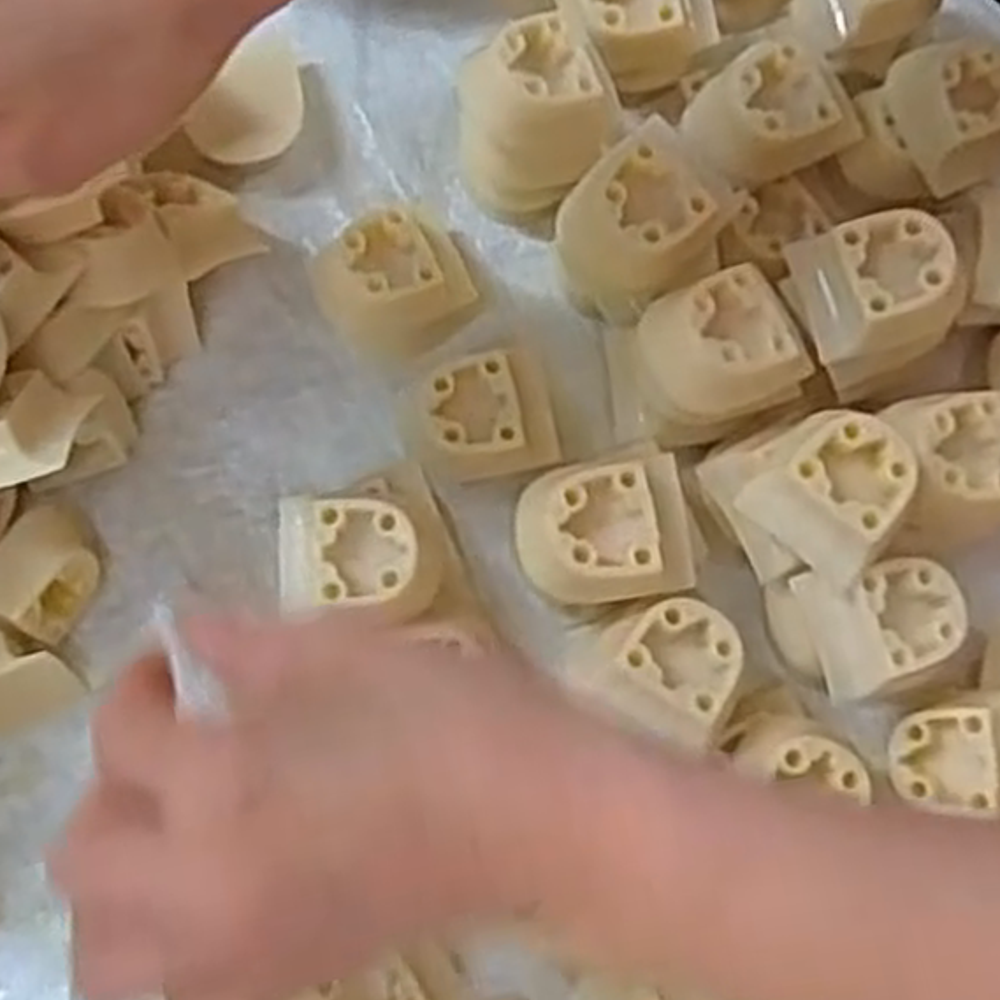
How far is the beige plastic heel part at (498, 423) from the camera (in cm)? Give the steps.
Edges: (419, 428), (552, 402)
Real size ≈ 4.2 cm
Size in the image = √((552 − 419)² + (428 − 402)²) = 136 px
Focal length ≈ 1300 px
Distance = focal length × real size ÷ size in the image = 1300 × 4.2 ÷ 136 = 40.1 cm
